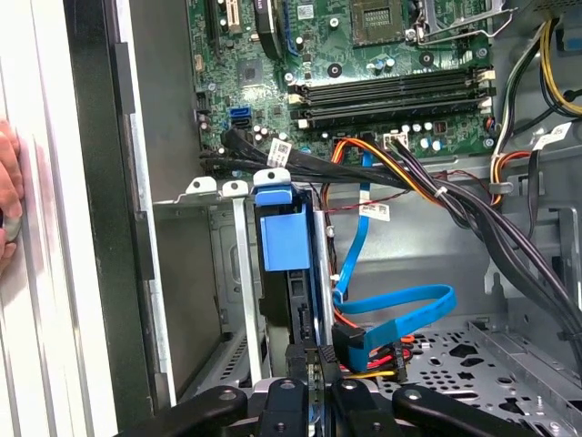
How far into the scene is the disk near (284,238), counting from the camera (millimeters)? Depth: 171 millimeters.
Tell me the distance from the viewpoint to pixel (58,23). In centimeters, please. Maybe 34.1 centimeters.
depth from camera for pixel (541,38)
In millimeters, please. 271 millimeters from the camera.
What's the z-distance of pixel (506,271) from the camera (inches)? That's 7.9 inches.
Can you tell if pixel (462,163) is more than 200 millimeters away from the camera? yes
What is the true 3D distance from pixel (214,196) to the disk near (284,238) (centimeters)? I'd say 4.4 centimeters.
